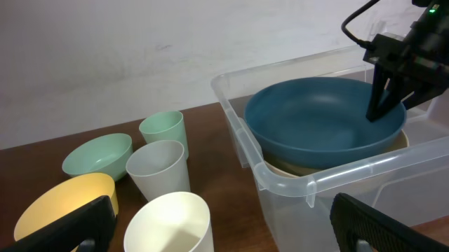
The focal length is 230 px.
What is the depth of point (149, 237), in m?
0.233
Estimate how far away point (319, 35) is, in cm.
60.0
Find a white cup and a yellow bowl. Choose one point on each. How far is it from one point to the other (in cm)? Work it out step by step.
White cup: at (156, 164), depth ≈ 33.2 cm
Yellow bowl: at (85, 187), depth ≈ 34.0 cm
Gap across the image ≈ 11.7 cm
Depth gap = 34.0 - 33.2 = 0.8 cm
Distance = √(gap across the image² + depth gap²) = √(11.7² + 0.8²) = 11.7 cm
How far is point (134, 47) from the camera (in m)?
0.541
